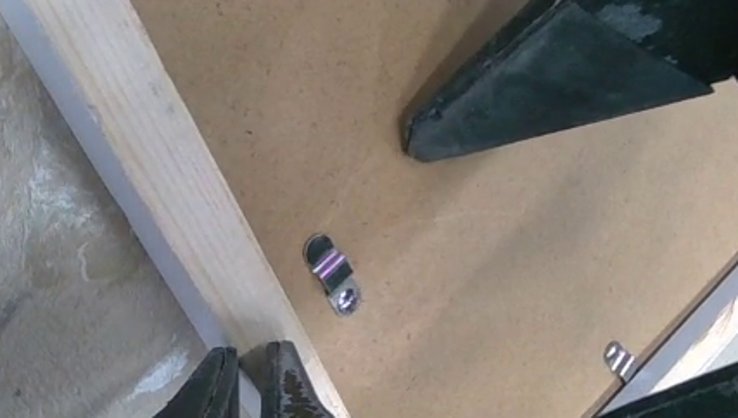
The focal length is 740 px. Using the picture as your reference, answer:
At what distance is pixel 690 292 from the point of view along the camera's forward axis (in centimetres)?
26.3

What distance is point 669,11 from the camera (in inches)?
5.97

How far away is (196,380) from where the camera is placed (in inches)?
4.57

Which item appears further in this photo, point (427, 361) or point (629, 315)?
point (629, 315)

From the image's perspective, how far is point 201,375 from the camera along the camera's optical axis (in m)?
0.119

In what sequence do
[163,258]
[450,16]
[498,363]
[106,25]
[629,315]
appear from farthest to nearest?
[629,315]
[498,363]
[450,16]
[163,258]
[106,25]

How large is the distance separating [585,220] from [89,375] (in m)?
0.142

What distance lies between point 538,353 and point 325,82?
0.357 ft

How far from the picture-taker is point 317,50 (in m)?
0.152

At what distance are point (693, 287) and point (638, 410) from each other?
0.536 feet

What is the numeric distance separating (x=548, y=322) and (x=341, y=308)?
0.076 m

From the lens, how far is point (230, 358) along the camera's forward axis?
0.428 ft

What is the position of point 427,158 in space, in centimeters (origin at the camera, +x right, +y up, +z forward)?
(1.3, 1.1, 16.9)

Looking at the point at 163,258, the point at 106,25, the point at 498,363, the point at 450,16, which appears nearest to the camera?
the point at 106,25

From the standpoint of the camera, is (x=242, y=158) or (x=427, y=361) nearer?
(x=242, y=158)

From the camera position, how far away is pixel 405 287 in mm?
180

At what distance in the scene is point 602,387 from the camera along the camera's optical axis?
0.792 ft

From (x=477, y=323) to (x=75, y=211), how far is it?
10.9 cm

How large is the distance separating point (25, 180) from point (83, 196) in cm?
1.1

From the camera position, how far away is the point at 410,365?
0.186 m

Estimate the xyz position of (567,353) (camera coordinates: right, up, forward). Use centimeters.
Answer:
(5.8, -4.3, 22.6)

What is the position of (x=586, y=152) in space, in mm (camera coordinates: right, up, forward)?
(60, 15, 213)

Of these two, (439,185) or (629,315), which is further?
(629,315)
